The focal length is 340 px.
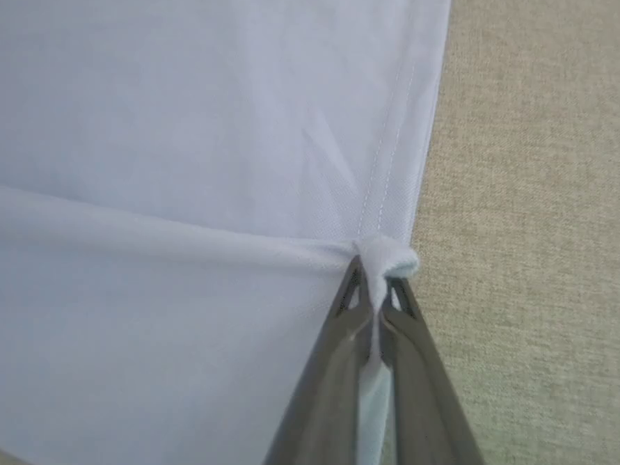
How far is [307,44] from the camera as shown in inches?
6.67

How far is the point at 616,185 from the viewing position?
0.116 meters

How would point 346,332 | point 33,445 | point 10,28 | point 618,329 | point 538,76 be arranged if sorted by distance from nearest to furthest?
point 346,332
point 618,329
point 33,445
point 538,76
point 10,28

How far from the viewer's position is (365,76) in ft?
0.512

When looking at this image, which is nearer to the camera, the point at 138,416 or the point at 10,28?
the point at 138,416

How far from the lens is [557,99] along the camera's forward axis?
0.443 feet

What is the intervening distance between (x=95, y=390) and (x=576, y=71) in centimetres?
23.1

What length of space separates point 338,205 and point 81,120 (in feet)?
0.422

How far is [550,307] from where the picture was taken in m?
0.105

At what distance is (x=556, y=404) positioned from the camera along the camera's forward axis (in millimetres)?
96

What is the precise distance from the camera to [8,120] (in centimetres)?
18.0

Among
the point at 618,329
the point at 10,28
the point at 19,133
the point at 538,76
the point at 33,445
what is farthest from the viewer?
the point at 10,28

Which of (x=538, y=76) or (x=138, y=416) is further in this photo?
(x=538, y=76)

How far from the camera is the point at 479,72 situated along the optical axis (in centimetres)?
14.7

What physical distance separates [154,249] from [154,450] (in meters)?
0.066

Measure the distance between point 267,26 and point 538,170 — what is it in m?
0.148

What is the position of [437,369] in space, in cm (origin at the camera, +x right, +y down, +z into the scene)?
(2.4, 2.6, 6.2)

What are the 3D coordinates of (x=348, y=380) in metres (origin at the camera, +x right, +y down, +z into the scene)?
(0.008, 0.029, 0.066)

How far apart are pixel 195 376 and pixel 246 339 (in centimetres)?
2.0

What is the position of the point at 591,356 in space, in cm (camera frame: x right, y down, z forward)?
(9.1, 4.1, 9.8)

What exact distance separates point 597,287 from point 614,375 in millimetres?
29

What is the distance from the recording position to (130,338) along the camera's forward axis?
12.7cm

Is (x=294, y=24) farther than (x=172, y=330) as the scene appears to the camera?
Yes
